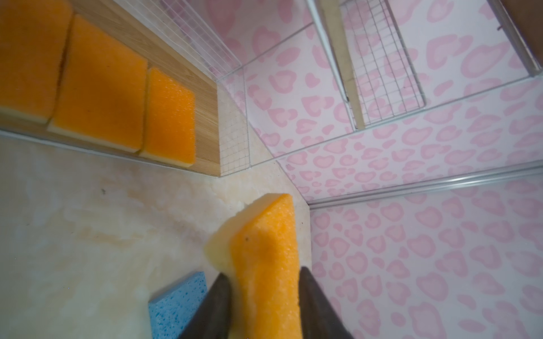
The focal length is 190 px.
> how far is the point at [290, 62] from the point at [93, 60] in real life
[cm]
35.2 cm
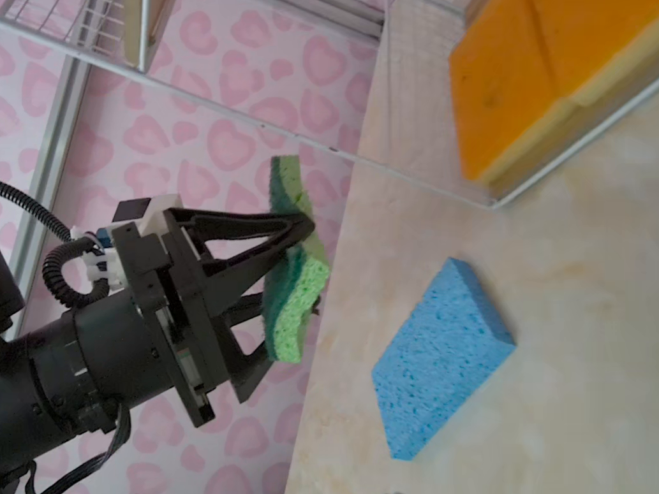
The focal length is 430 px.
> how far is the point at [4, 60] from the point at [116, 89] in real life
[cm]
14.9 cm
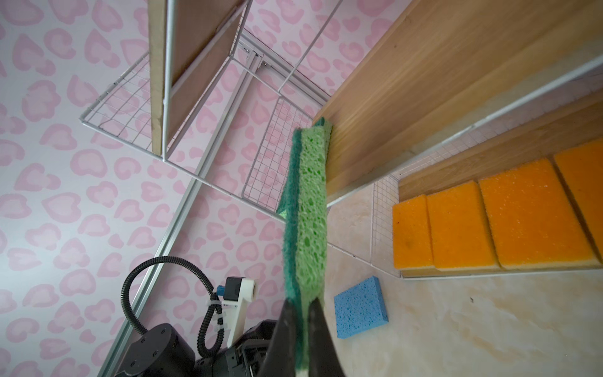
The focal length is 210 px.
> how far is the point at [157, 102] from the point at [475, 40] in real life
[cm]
21.8 cm
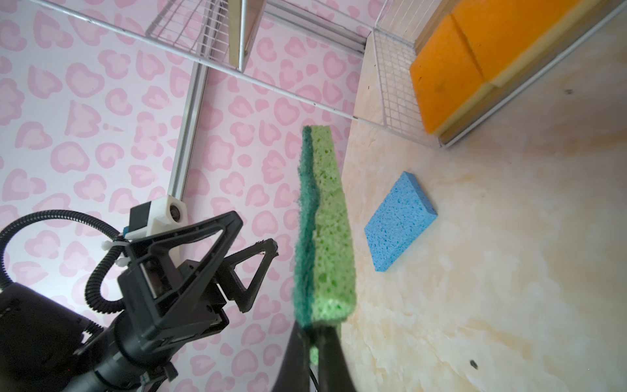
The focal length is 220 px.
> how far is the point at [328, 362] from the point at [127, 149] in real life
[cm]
66.3 cm
